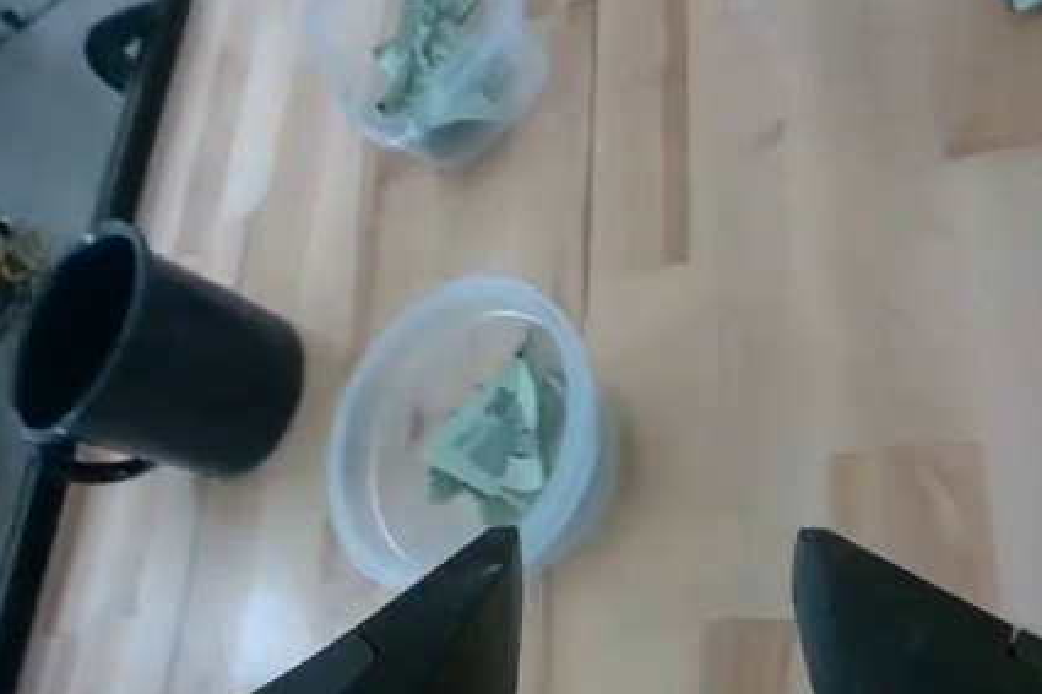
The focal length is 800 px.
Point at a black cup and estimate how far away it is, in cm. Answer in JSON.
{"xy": [158, 366], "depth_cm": 32.1}
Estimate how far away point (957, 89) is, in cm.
25.7
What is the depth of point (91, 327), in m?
0.37
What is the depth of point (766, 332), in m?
0.27
